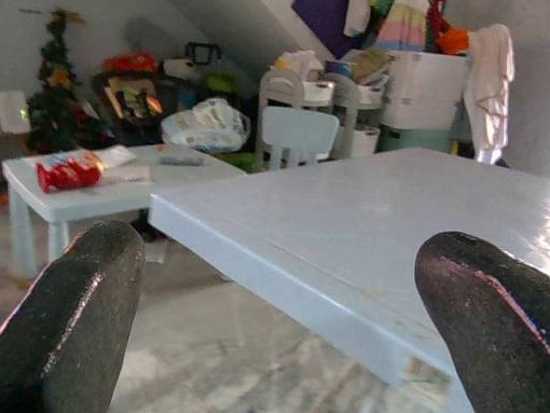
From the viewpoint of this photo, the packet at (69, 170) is 123.3 cm away.
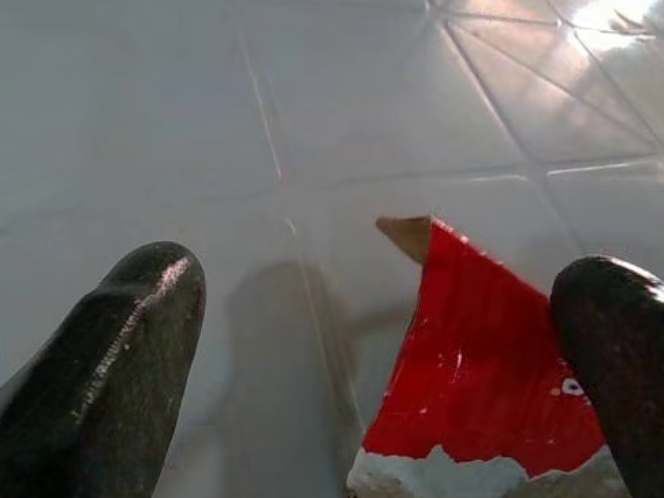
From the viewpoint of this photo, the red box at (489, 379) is 11.0 cm away.
